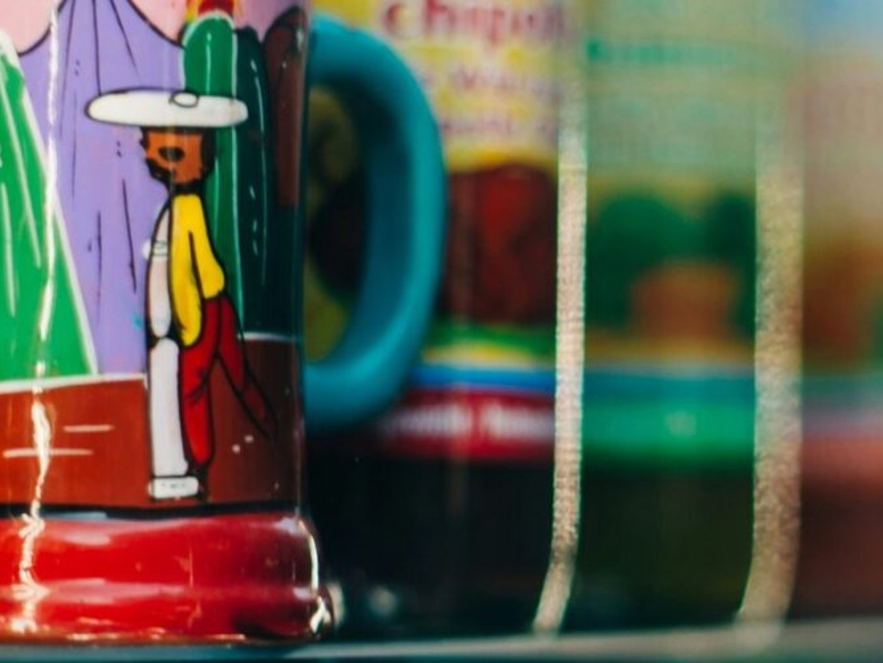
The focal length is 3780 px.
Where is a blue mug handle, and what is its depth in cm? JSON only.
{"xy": [389, 226], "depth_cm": 73.9}
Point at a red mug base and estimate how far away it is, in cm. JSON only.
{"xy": [85, 578], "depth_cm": 64.8}
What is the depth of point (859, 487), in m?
0.838
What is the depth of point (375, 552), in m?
0.752
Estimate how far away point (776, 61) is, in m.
0.817
